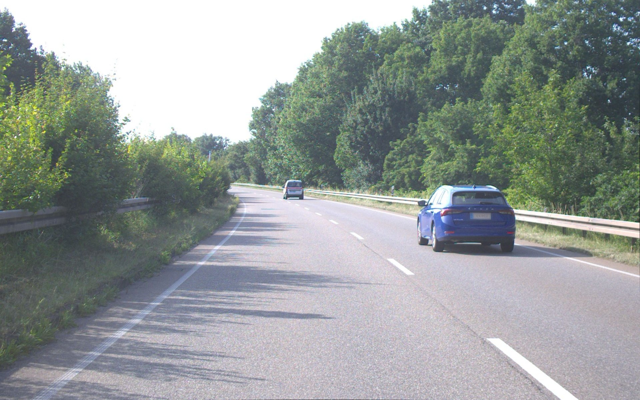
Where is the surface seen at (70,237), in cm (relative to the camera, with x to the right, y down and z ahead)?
(-398, 66, 1833)

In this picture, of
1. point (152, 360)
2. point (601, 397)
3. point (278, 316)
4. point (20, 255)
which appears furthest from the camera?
point (20, 255)

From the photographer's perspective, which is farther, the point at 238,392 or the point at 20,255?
the point at 20,255

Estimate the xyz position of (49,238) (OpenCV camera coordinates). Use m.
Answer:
(-3.86, 0.60, 16.44)

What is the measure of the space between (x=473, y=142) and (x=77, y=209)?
166 feet

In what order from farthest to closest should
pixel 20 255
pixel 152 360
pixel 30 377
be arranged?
pixel 20 255 → pixel 152 360 → pixel 30 377

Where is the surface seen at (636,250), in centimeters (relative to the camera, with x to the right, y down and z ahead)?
(658, 112, 2361)

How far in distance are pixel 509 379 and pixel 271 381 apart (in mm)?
1866

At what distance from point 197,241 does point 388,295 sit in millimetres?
11189

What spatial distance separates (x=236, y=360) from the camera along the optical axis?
974 cm

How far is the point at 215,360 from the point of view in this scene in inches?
386

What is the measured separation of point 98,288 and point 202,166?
80.7 feet

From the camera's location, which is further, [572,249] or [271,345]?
[572,249]

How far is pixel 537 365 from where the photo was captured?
954 cm

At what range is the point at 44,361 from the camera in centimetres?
970

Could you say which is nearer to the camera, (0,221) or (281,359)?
(281,359)

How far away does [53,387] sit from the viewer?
8.48 metres

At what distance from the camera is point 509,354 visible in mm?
10107

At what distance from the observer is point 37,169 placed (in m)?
16.1

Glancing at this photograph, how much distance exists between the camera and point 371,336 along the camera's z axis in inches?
441

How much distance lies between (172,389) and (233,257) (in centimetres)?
1430

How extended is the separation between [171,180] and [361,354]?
2076 cm

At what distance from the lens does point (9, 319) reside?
1064 centimetres
